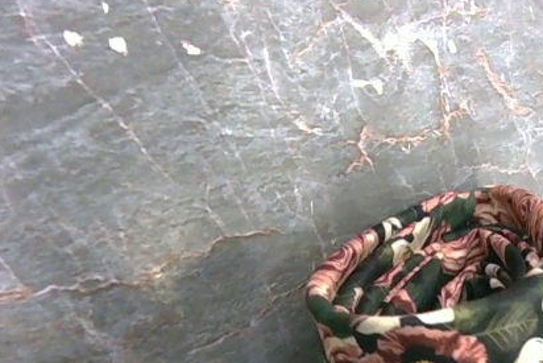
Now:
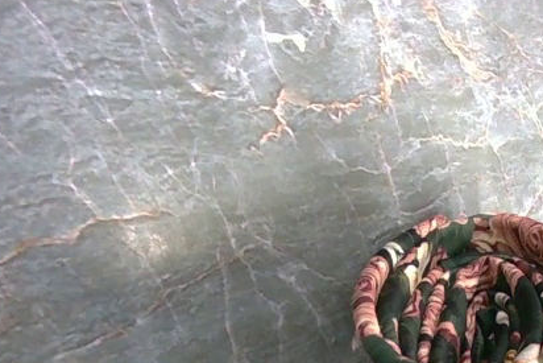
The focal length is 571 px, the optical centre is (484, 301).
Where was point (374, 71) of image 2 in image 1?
[436, 109]
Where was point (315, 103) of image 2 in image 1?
[390, 137]
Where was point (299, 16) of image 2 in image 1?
[378, 65]
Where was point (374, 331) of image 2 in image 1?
moved
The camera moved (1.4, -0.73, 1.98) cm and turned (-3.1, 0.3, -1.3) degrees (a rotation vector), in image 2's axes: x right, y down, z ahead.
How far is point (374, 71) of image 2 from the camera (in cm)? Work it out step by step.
Match in image 1: (436, 109)
Lens distortion: small
With the camera's turn undone = (436, 109) rotated by (3.1, -0.3, 1.3) degrees = (437, 73)
Shift in x = 437 - 374 = 63 px
Pixels from centre = 437 - 484 = -47 px
Depth = (focal length · move right - pixels from centre · move ahead) / shift = (571 · 1.4 - (-47) · 1.98) / 63 = (799.4 - (-93.06)) / 63 = 892.46 / 63 = 14.2 cm
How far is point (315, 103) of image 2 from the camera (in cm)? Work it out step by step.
Match in image 1: (390, 137)
Lens distortion: small
With the camera's turn undone = (390, 137) rotated by (3.1, -0.3, 1.3) degrees = (389, 101)
Shift in x = 389 - 315 = 74 px
Pixels from centre = 389 - 484 = -95 px
Depth = (focal length · move right - pixels from centre · move ahead) / shift = (571 · 1.4 - (-95) · 1.98) / 74 = (799.4 - (-188.1)) / 74 = 987.5 / 74 = 13.3 cm
